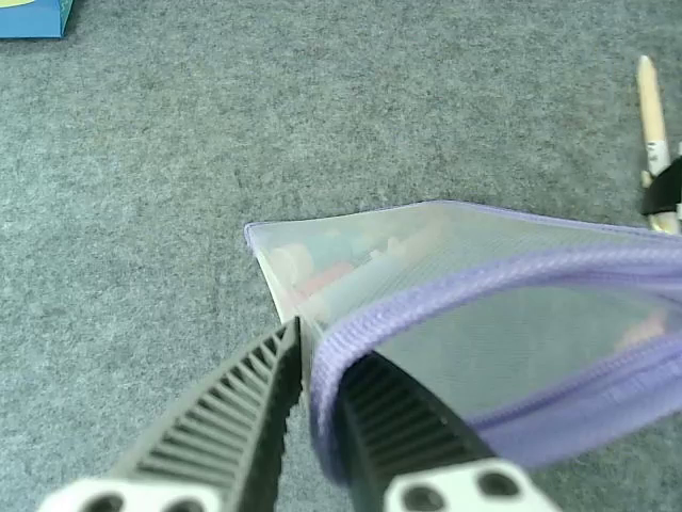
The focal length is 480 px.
Weighing the surface at (53, 117) against the surface at (481, 465) for camera distance, the nearer is the surface at (481, 465).
The surface at (33, 412) and the surface at (559, 82) are 39.8 cm apart.
In this image, the depth of the surface at (559, 82) is roughly 33.3 cm.
Looking through the camera, the surface at (257, 425) is about 9.3 cm away.
The distance from the camera to the surface at (558, 43) is 34.3 cm.
The direct distance between the surface at (481, 465) and the surface at (53, 117) works out to 37.7 cm.
